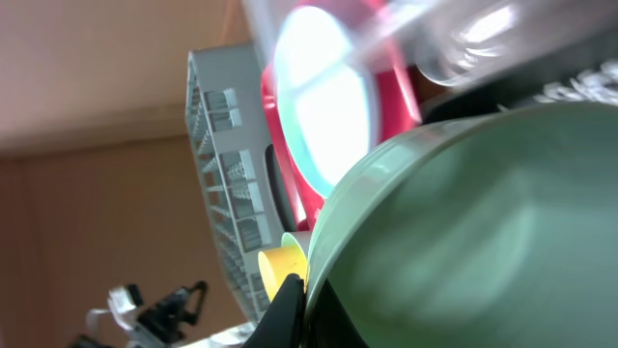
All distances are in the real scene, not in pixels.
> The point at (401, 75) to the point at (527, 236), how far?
approx. 11.9 cm
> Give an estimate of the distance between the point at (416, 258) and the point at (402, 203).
approx. 2.9 cm
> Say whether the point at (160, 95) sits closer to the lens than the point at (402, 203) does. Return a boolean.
false
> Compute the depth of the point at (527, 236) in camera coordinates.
approx. 12.4 cm
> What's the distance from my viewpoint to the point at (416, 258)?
approx. 13.1 cm
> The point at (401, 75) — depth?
approx. 20.0 cm
